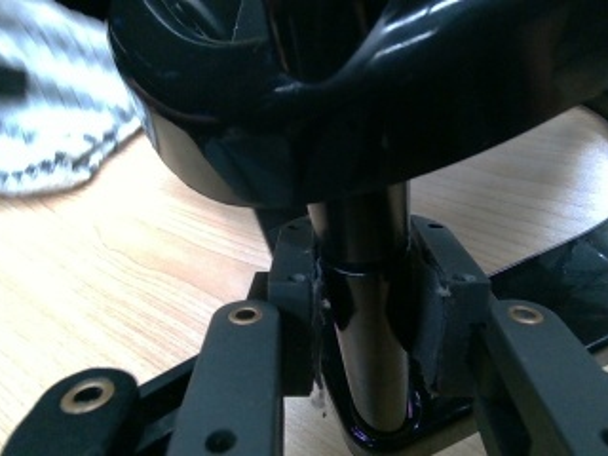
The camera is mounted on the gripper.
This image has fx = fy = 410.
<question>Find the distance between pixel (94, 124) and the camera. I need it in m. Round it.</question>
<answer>0.31 meters</answer>
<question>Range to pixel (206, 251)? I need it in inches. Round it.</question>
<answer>8 inches</answer>
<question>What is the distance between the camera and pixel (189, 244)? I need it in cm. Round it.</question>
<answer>20 centimeters</answer>
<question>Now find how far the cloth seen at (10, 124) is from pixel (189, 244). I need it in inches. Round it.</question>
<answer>8 inches</answer>
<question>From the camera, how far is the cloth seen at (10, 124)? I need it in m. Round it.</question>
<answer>0.30 meters</answer>
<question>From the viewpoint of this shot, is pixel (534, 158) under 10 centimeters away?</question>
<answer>No</answer>
